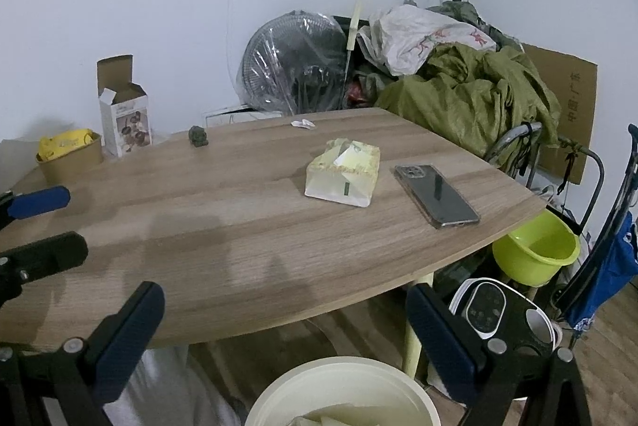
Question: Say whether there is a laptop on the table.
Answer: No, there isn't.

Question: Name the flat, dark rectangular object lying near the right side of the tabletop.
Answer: A phone

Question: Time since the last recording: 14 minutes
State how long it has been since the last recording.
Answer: It has been 14 minutes since the last recording.

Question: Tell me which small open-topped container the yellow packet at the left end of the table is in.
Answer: A brown cardboard box

